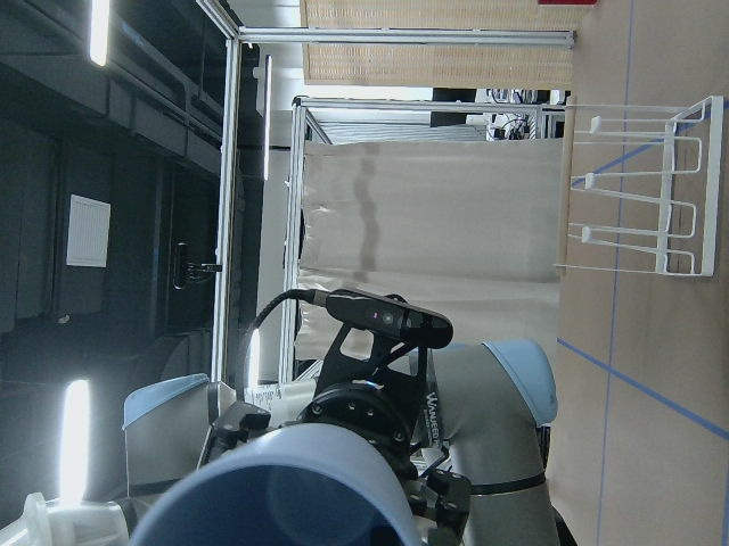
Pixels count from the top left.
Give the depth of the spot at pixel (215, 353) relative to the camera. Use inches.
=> 57.5 inches
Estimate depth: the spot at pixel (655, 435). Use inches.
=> 31.1 inches
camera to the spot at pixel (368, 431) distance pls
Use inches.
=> 14.2 inches
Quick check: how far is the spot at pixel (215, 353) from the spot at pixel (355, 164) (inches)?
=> 36.5 inches
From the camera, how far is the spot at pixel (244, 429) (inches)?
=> 12.0 inches
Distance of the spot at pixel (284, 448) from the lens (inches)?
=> 6.3 inches
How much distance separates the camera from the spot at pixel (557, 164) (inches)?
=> 75.3 inches
